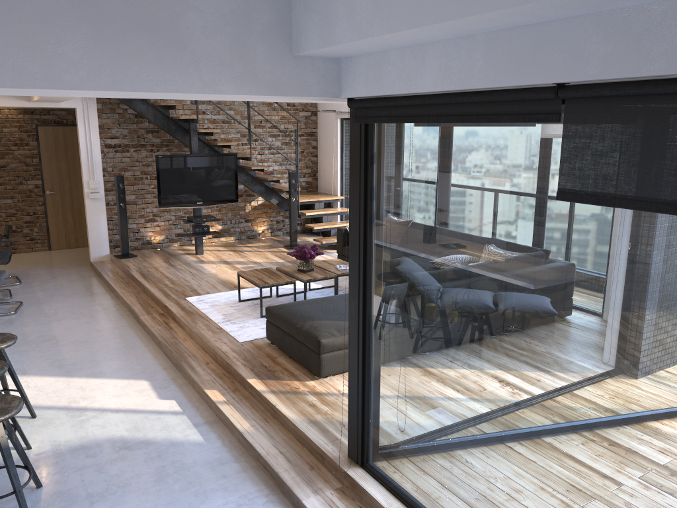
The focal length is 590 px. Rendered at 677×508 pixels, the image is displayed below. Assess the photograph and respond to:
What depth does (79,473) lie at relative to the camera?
144 inches

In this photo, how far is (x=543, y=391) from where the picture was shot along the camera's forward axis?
2210 mm

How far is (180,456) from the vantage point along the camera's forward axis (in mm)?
3861

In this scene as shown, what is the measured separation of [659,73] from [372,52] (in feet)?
4.39

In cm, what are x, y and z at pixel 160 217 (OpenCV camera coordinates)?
(-281, -72, 928)

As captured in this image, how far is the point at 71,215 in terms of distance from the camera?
33.5 ft

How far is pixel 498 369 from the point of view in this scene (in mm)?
2400

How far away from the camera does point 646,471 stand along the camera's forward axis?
6.18 ft

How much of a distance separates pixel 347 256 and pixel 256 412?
3792 mm

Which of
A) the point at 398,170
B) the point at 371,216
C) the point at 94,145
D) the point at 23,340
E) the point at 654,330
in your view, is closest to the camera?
the point at 654,330

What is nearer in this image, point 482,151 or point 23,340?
point 482,151

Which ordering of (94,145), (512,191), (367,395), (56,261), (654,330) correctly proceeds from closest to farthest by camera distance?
(654,330)
(512,191)
(367,395)
(94,145)
(56,261)

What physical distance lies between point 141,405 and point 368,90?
3.15 meters

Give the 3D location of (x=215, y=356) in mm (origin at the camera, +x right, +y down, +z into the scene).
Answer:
(-1082, 817, 5144)

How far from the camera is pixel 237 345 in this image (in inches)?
207

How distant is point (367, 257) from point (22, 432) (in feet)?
8.68

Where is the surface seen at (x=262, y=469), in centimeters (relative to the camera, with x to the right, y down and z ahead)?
(-48, 131, 370)

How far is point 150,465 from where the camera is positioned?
3.75m

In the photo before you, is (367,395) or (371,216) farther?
(367,395)

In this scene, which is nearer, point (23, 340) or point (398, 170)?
point (398, 170)

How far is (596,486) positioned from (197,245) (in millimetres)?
7514

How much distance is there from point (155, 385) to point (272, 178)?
4.91 metres

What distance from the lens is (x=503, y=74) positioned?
1.98 meters
